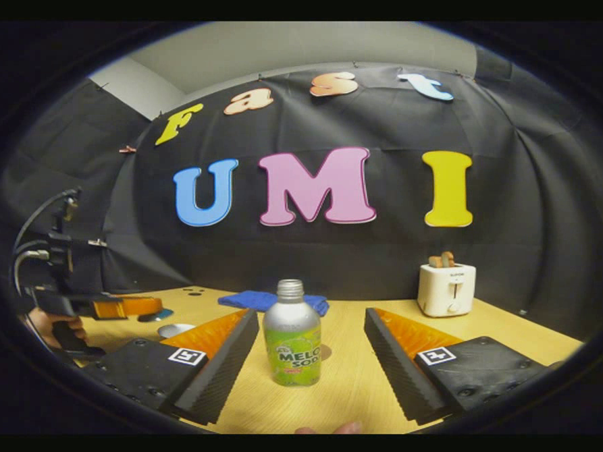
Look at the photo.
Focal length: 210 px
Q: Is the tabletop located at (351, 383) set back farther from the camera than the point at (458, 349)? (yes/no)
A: Yes.
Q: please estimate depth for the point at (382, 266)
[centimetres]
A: The point at (382, 266) sits about 59.2 centimetres away.
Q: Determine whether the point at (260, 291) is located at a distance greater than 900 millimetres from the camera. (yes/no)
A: No.
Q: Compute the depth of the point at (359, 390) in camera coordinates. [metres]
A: 0.174 metres.
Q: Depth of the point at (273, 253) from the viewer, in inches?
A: It's 26.3 inches away.
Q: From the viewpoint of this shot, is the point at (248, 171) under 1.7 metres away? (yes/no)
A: Yes.
